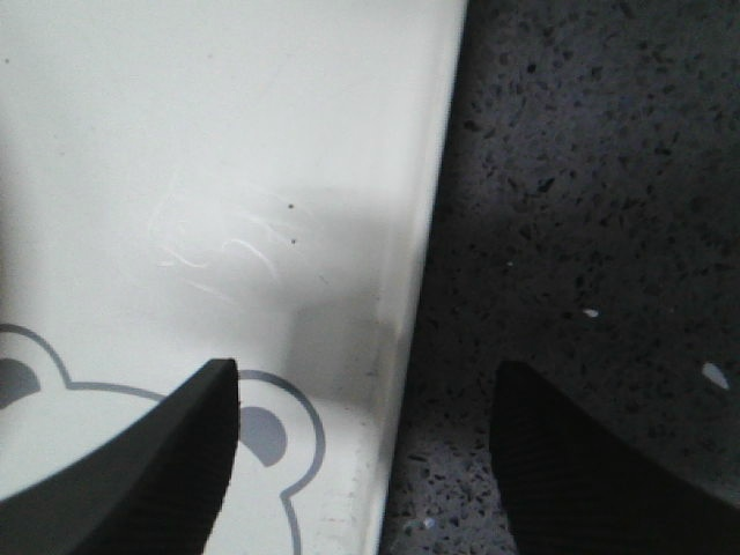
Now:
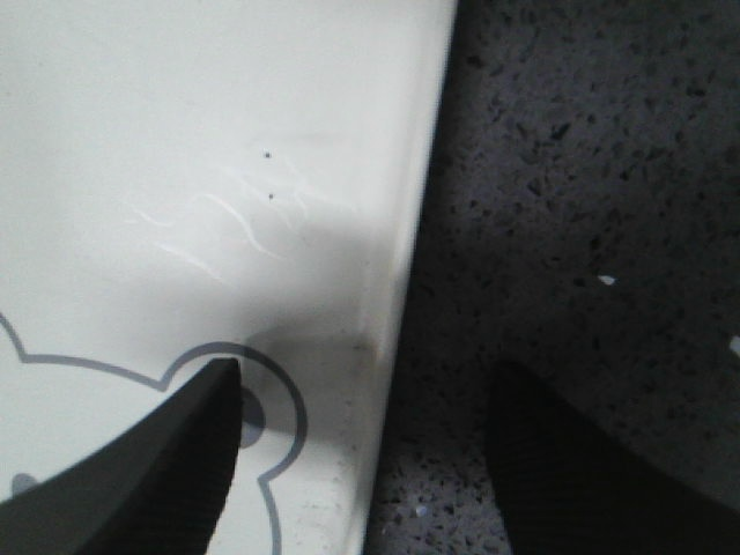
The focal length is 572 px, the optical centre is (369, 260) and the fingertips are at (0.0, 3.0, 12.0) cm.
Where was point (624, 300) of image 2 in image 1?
[607, 331]
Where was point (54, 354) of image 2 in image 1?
[98, 381]
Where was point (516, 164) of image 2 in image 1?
[508, 213]
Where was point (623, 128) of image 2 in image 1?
[601, 182]
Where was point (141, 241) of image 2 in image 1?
[178, 281]
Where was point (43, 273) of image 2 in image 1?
[89, 309]
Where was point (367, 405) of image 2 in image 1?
[379, 427]
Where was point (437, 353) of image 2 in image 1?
[442, 378]
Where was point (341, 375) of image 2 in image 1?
[356, 399]
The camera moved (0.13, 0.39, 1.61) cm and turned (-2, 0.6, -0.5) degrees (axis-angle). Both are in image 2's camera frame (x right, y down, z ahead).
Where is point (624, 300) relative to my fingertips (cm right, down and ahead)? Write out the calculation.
Same point in image 1: (607, 331)
Lens distortion: small
Corrected for the turn = (607, 331) rotated by (2, -0.6, 0.5) degrees = (599, 313)
Shift in x = 599 - 624 = -25 px
Pixels from centre = 599 - 369 = 230 px
Depth = (focal length * move right - pixels from centre * move ahead) / shift = (572 * 0.13 - 230 * 1.61) / (-25) = (74.36 - 370.3) / (-25) = -295.94 / (-25) = 11.8 cm
Right of the camera = (x - centre x) * depth / focal length = (624 - 369) * 11.8 / 572 = 5.3 cm
Down from the camera = (y - centre y) * depth / focal length = (300 - 260) * 11.8 / 572 = 0.8 cm
Offset = (right, down, depth) - fingertips = (5.3, 0.8, 11.8) - (0.0, 3.0, 12.0) = (5.3, -2.2, -0.2) cm
Between the fingers? no
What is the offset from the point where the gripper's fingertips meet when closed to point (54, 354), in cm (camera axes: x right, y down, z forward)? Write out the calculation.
Same point in image 1: (98, 381)
Lens distortion: small
Corrected for the turn = (98, 381) rotated by (2, -0.6, 0.5) degrees = (92, 358)
Shift in x = 92 - 54 = 38 px
Pixels from centre = 92 - 369 = -277 px
Depth = (focal length * move right - pixels from centre * move ahead) / shift = (572 * 0.13 - (-277) * 1.61) / 38 = (74.36 - (-445.97)) / 38 = 520.33 / 38 = 13.7 cm
Right of the camera = (x - centre x) * depth / focal length = (54 - 369) * 13.7 / 572 = -7.5 cm
Down from the camera = (y - centre y) * depth / focal length = (354 - 260) * 13.7 / 572 = 2.3 cm
Offset = (right, down, depth) - fingertips = (-7.5, 2.3, 13.7) - (0.0, 3.0, 12.0) = (-7.5, -0.7, 1.7) cm
Between the fingers? no
